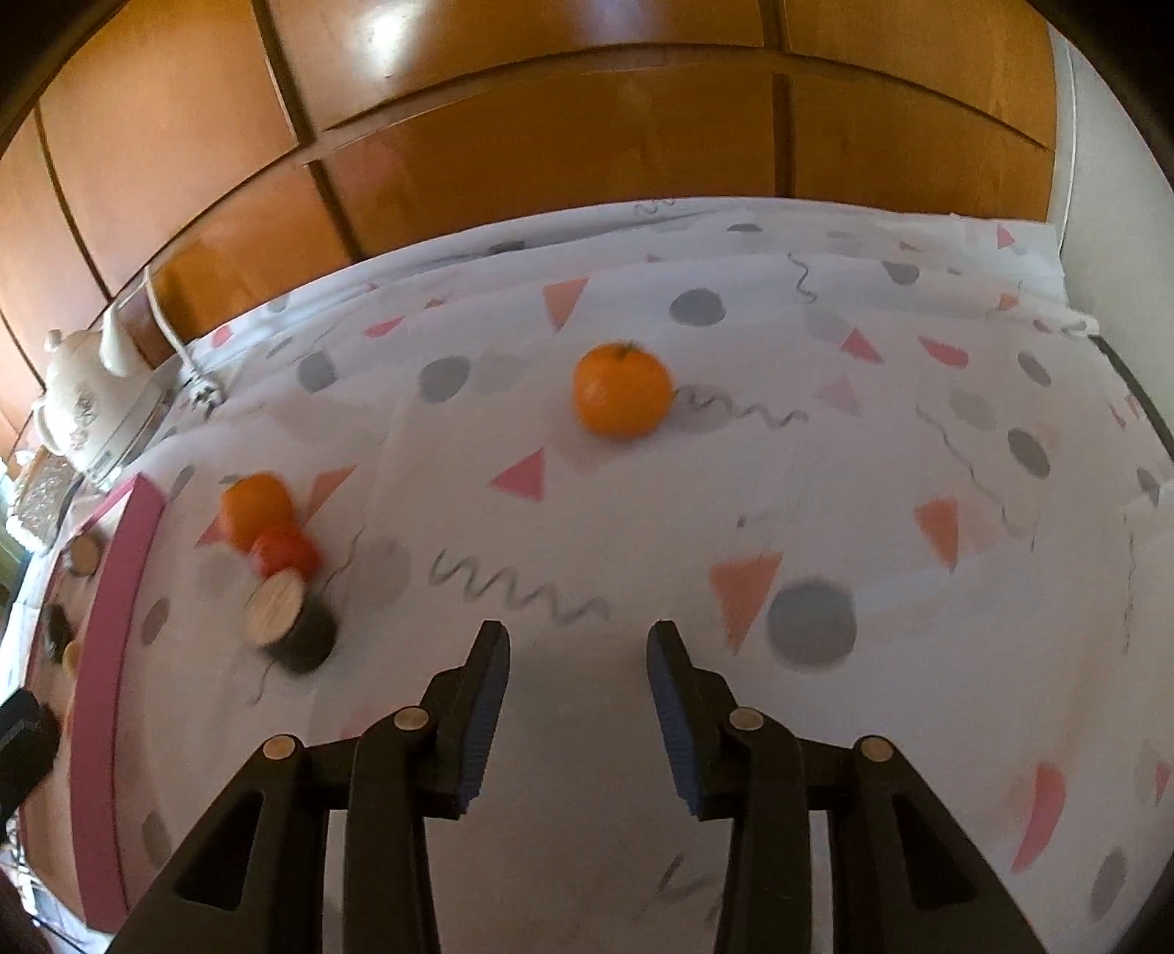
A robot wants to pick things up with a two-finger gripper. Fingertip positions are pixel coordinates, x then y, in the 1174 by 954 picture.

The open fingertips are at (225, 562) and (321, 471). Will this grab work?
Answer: Yes

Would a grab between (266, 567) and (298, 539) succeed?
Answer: No

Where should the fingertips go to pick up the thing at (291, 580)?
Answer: [[248, 586], [319, 519]]

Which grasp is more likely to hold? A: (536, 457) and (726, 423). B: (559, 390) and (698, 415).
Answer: B

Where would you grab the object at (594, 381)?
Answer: [[536, 421], [712, 392]]

